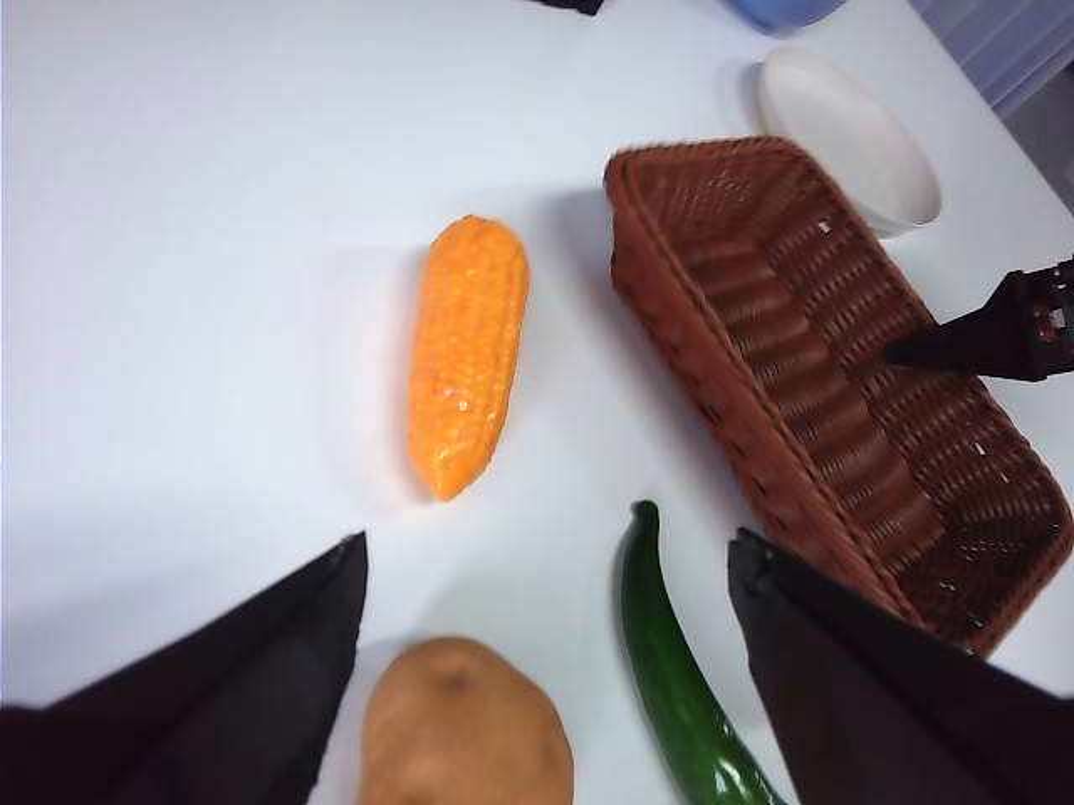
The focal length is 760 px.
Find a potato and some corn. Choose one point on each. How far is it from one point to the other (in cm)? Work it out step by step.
Potato: pixel (467, 730), depth ≈ 21.0 cm
Corn: pixel (467, 353), depth ≈ 30.5 cm
Offset across the image ≈ 11.1 cm
Depth offset = 30.5 - 21.0 = 9.5 cm
Straight-line distance = sqrt(offset across the image^2 + depth offset^2) = sqrt(11.1^2 + 9.5^2) = 14.6 cm
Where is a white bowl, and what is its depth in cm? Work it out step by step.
Location: (848, 136)
Opposite edges: (763, 61), (934, 219)
Apparent size = sqrt((934 - 763)^2 + (219 - 61)^2) = 233 px
Real size ≈ 20.0 cm
Depth = focal length * real size / apparent size = 760 * 20.0 / 233 = 65.2 cm
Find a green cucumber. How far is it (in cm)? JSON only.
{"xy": [680, 688], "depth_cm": 29.6}
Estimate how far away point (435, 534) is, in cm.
31.5
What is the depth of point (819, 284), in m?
0.463
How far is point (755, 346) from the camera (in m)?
0.440
